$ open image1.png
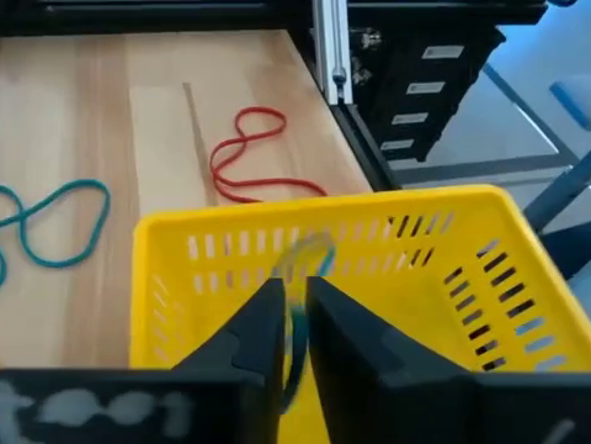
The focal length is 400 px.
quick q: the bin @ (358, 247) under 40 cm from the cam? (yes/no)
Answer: yes
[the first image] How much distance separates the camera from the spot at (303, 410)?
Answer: 16.9 cm
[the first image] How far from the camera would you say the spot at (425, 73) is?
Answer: 43.5 cm
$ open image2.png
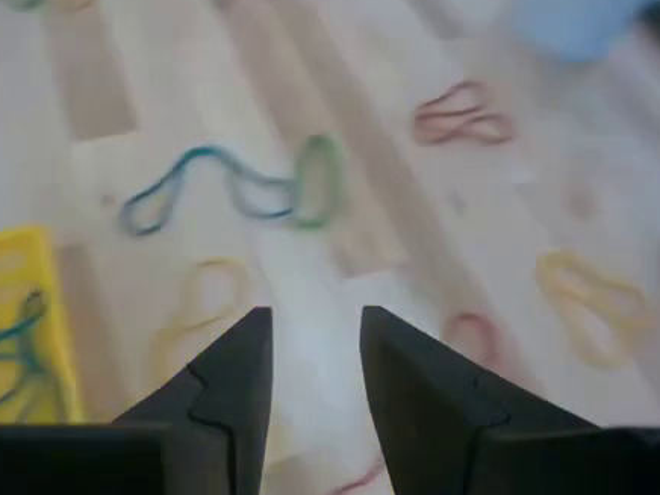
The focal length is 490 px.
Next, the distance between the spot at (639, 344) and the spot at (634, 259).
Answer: 6.3 cm
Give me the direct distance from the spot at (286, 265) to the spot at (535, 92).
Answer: 27.2 cm
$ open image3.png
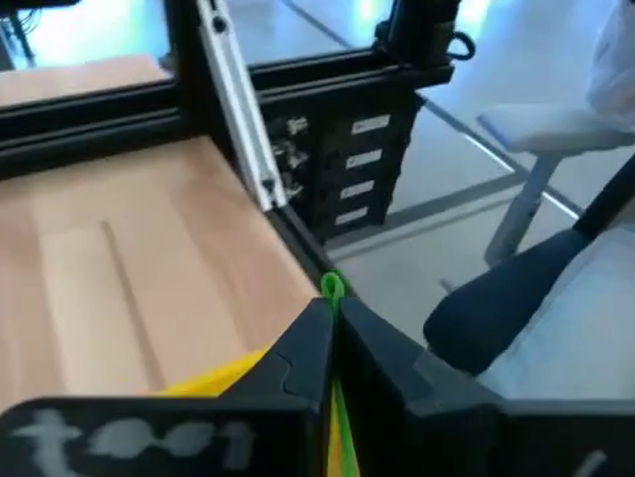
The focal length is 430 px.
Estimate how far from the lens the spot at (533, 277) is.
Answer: 63.0 cm
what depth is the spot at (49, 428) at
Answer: 3.4 cm
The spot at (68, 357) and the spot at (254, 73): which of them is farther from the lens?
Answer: the spot at (254, 73)
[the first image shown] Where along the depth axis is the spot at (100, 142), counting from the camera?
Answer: 24.3 cm
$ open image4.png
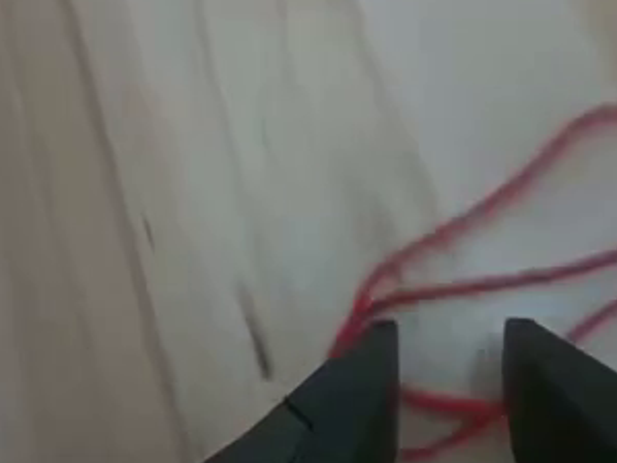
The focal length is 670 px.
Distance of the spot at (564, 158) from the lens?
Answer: 12.1 cm
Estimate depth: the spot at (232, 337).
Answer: 11.7 cm
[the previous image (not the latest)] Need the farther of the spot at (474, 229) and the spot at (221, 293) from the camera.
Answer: the spot at (474, 229)
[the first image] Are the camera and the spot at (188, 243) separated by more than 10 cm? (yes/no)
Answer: yes
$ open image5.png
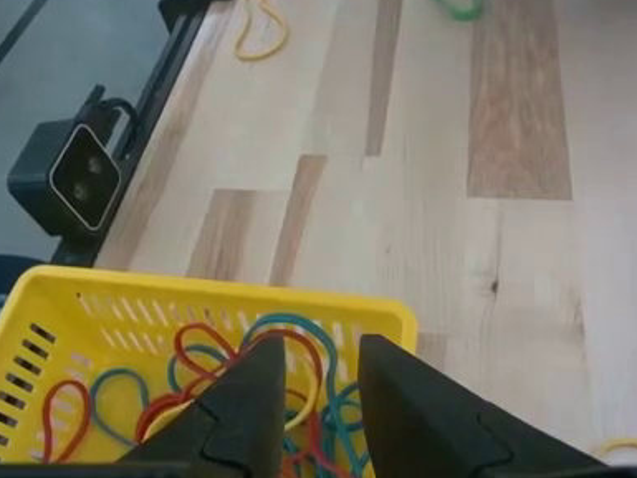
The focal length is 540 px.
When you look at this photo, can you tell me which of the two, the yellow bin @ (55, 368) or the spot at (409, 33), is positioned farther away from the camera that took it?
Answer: the spot at (409, 33)
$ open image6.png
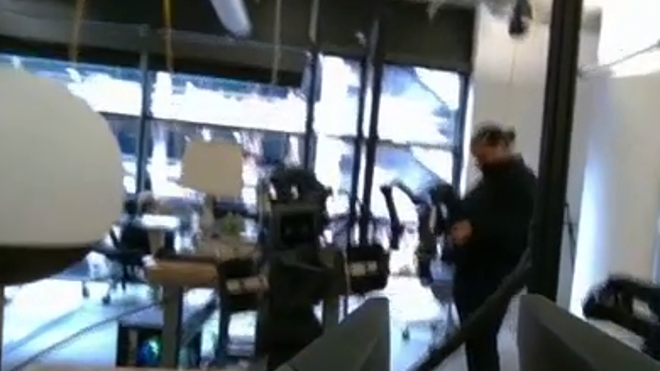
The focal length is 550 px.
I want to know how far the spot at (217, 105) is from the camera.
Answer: 453.6 cm
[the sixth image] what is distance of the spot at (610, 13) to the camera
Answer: 408.1 cm
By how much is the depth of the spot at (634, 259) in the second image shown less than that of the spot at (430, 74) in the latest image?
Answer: 424.7 cm
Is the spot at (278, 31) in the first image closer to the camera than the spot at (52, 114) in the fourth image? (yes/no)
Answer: no
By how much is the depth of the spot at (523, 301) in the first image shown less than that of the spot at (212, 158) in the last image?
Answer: 205.9 cm
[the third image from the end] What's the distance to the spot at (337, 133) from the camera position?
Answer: 12.6 cm
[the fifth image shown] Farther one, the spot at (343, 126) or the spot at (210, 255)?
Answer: the spot at (343, 126)
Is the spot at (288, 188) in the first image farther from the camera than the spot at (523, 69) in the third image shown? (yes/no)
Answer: no
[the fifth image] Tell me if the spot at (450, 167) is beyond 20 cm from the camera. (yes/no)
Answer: yes
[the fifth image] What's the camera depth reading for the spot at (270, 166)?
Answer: 29.5 cm
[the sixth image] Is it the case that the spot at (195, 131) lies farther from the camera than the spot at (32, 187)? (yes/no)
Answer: yes
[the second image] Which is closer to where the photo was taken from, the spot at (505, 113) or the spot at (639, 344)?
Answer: the spot at (639, 344)
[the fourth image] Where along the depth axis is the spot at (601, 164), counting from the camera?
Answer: 12.0 cm
